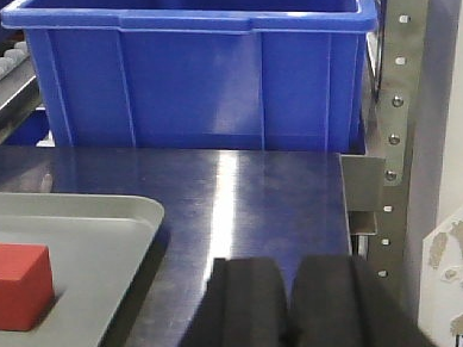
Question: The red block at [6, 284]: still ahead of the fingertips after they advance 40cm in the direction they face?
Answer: no

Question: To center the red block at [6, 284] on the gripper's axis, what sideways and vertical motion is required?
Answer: left by 5.9in, down by 4.7in

